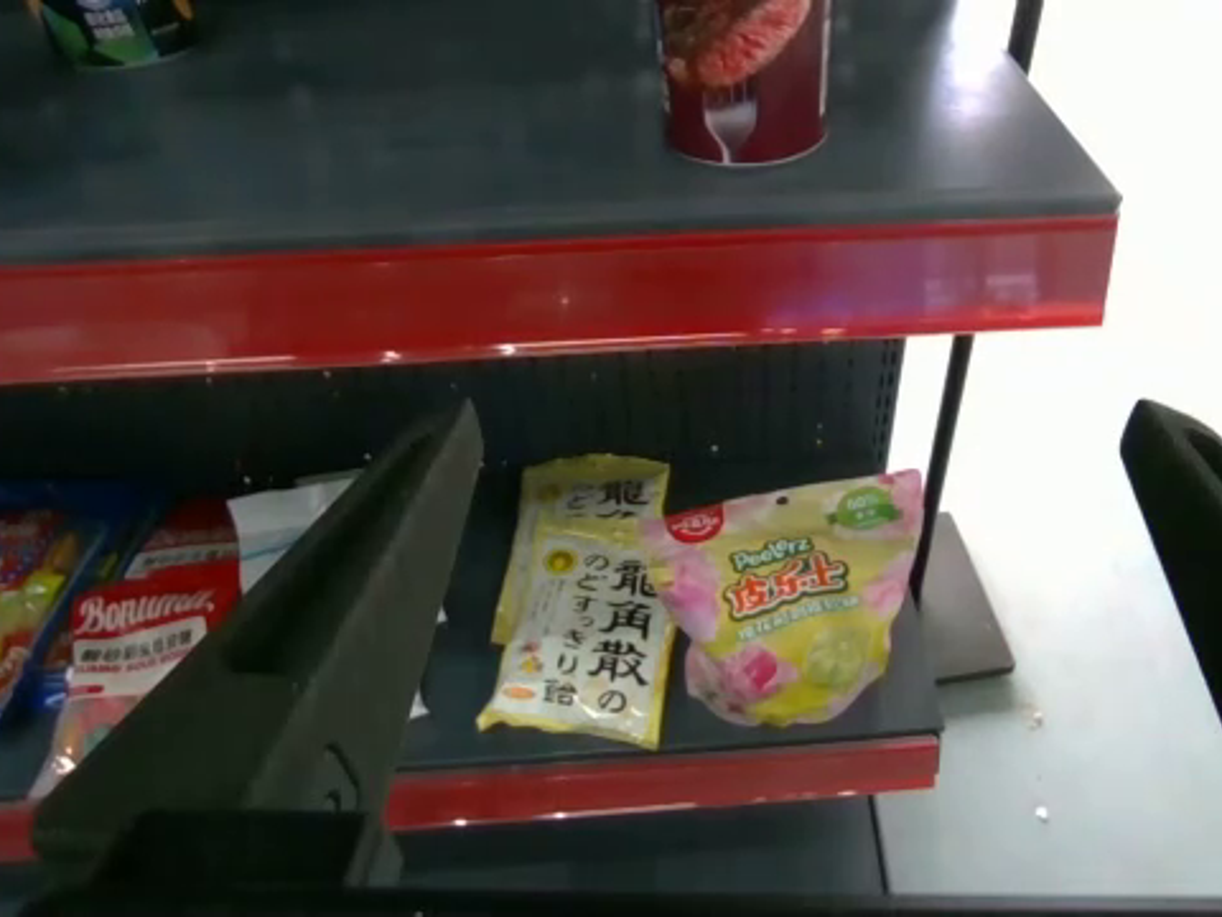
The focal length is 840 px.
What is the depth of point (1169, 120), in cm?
247.3
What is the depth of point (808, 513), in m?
0.516
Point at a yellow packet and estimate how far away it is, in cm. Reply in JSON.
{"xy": [591, 640], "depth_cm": 64.4}
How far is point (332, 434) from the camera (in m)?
0.763
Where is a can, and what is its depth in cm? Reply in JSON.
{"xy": [744, 49], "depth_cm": 29.3}
